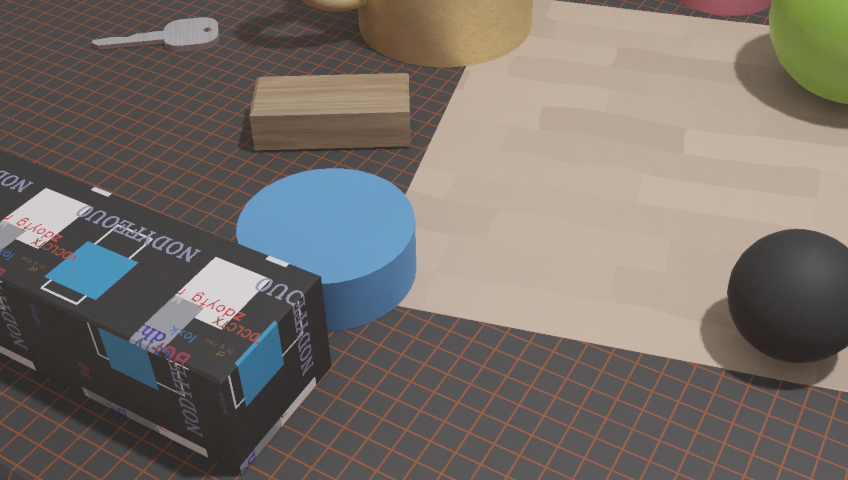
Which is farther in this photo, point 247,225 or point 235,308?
point 247,225

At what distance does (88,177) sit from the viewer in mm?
371

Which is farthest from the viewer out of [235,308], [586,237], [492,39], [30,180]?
[492,39]

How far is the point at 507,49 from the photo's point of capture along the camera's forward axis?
43.3cm

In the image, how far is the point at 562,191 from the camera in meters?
0.36

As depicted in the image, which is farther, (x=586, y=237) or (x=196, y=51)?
(x=196, y=51)

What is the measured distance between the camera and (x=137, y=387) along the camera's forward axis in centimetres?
26.8

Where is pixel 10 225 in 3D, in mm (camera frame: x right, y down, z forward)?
(-123, -4, 289)

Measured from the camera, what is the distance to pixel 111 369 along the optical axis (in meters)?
0.27

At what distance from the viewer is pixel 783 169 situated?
0.37 meters

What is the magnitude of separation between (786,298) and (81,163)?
262 millimetres

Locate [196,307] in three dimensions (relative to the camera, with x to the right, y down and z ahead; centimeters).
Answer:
(-6.1, 1.8, 26.2)

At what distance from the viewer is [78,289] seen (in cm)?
26.8

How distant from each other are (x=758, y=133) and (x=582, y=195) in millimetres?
84

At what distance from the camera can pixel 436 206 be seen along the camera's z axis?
13.95 inches

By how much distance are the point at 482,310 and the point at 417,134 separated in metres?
0.10

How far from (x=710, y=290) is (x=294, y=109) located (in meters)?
0.17
